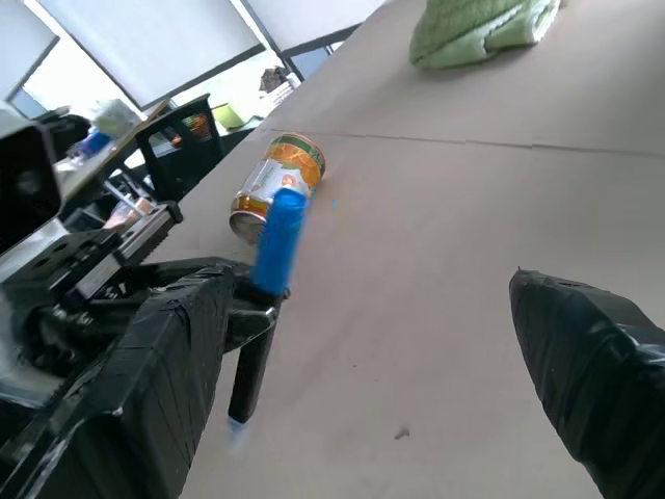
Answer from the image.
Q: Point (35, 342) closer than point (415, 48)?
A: Yes
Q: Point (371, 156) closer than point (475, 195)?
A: No
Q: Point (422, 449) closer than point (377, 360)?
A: Yes
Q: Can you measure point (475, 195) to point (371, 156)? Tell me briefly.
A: 14.4 centimetres
